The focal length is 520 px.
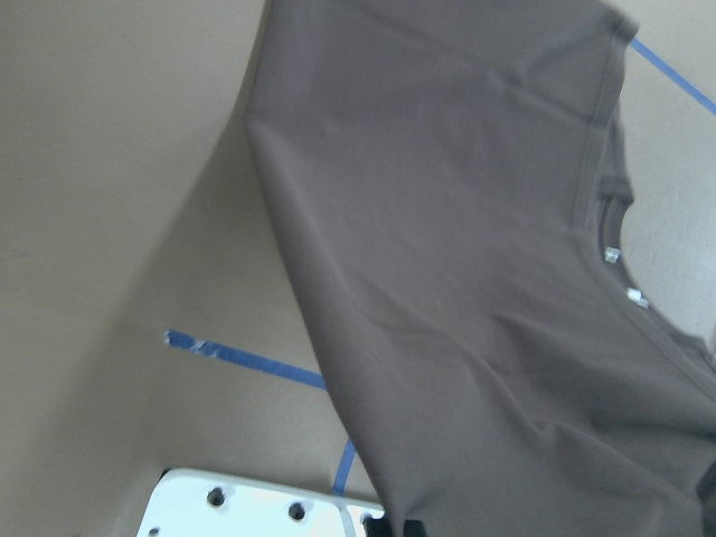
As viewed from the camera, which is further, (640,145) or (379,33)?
(640,145)

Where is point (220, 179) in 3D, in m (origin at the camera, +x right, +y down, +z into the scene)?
(-0.092, -0.062, 0.349)

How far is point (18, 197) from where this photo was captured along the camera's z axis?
311 mm

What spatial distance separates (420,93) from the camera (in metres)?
0.392

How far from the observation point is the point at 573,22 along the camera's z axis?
44.5cm

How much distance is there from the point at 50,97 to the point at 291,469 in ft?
0.918

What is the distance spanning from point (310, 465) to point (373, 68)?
0.281 m

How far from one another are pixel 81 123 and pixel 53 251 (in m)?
0.082

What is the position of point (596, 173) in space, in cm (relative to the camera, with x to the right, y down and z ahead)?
(20.6, -8.4, 44.9)

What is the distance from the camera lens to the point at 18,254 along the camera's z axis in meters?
0.307

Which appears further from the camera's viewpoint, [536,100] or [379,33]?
[536,100]

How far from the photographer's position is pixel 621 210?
17.94 inches

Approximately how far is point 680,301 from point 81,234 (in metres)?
0.481

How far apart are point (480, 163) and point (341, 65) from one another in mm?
132

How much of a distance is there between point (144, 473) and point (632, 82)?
1.686ft

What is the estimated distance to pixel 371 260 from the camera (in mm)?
364

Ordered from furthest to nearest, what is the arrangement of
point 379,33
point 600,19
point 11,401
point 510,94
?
point 600,19
point 510,94
point 379,33
point 11,401

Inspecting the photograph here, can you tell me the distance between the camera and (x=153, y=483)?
31.3cm

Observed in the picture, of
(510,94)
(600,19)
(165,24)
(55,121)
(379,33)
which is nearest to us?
(55,121)

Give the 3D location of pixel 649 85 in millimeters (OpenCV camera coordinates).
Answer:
(274, -175, 488)

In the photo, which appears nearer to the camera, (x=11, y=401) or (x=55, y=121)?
(x=11, y=401)

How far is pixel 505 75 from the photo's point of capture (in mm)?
421

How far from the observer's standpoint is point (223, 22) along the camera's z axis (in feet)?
1.191
